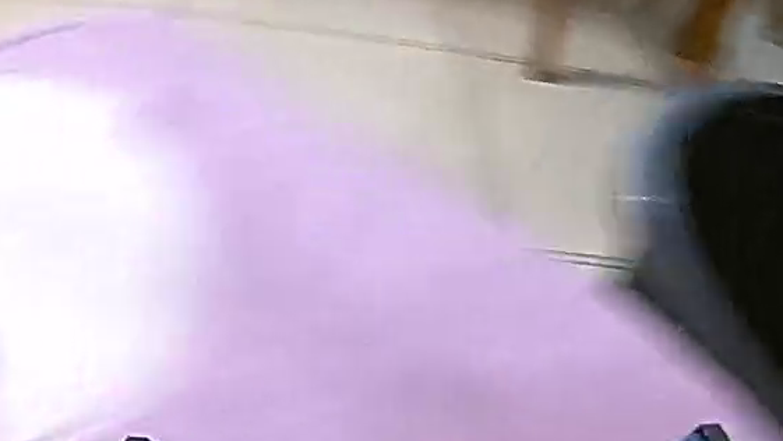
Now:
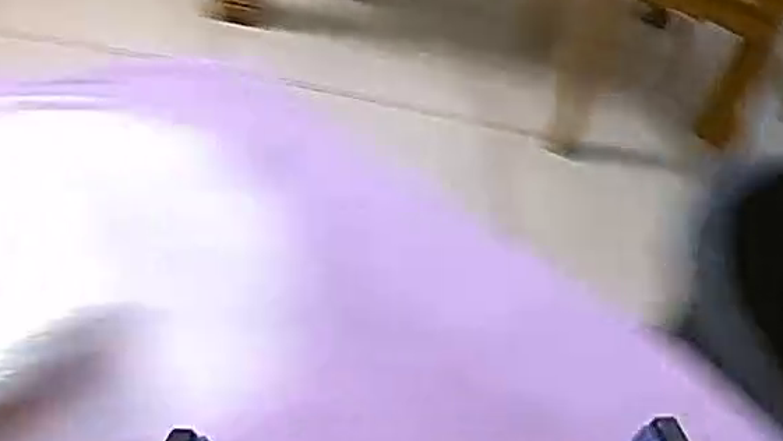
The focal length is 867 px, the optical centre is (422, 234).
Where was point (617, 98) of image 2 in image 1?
[594, 21]
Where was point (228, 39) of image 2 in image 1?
out of view
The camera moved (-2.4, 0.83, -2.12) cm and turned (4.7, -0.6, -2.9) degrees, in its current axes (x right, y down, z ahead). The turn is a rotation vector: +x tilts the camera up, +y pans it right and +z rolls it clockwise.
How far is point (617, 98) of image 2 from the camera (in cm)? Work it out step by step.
Match in image 1: (594, 21)
Lens distortion: too large to triangulate
Estimated depth: about 226.3 cm
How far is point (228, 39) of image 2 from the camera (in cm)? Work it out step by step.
Match in image 1: out of view, so can't triangulate
Estimated depth: about 193.0 cm
